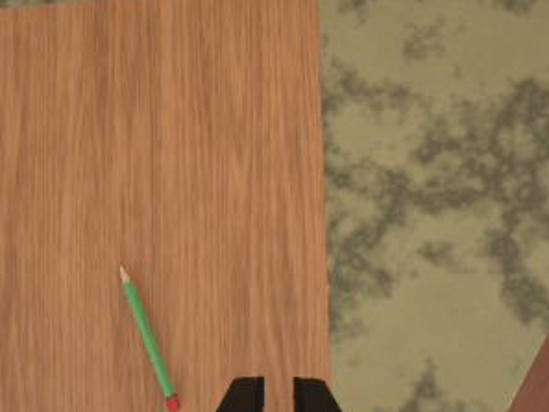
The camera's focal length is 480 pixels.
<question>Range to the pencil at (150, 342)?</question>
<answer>In camera coordinates, the pencil at (150, 342) has a depth of 37.4 cm.</answer>
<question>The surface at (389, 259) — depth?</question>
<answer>Seen from the camera, the surface at (389, 259) lies at a depth of 36.3 cm.</answer>
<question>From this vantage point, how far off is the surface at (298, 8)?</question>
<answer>Measured from the camera, the surface at (298, 8) is 38.0 cm away.</answer>
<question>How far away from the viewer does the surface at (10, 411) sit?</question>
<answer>The camera sees the surface at (10, 411) at a depth of 39.7 cm.</answer>
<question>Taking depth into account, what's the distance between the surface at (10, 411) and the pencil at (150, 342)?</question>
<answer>distance from the surface at (10, 411) to the pencil at (150, 342) is roughly 14.1 cm</answer>
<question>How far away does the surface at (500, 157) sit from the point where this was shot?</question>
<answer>The surface at (500, 157) is at a depth of 35.6 cm.</answer>
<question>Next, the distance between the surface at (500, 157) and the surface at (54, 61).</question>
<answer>The vector from the surface at (500, 157) to the surface at (54, 61) has a length of 36.8 cm.</answer>
